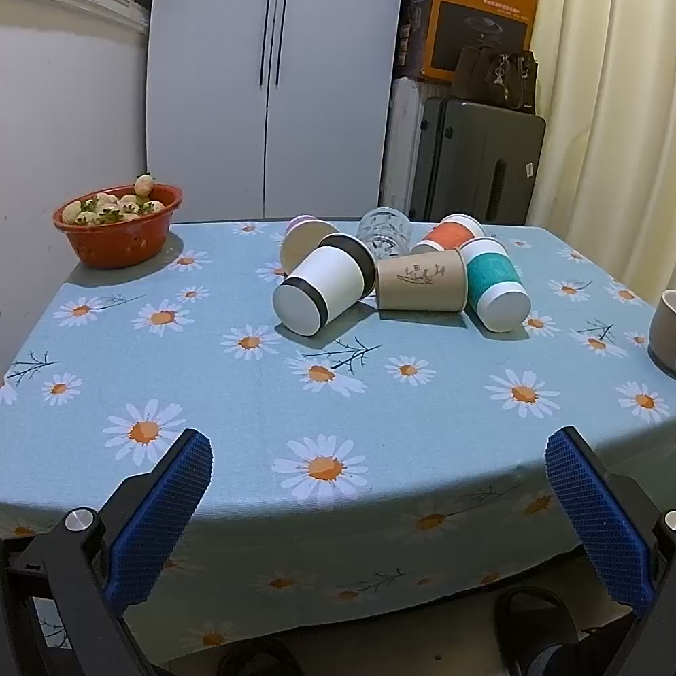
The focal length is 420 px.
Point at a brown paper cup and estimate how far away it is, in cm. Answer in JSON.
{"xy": [419, 283], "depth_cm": 41.3}
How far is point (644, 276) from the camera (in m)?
1.025
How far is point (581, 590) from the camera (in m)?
0.548
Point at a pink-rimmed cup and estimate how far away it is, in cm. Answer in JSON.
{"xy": [300, 241], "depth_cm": 44.7}
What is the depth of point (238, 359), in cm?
34.6
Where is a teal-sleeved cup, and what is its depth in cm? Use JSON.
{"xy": [494, 283], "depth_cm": 41.2}
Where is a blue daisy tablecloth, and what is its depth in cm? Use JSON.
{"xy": [243, 405], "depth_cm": 29.9}
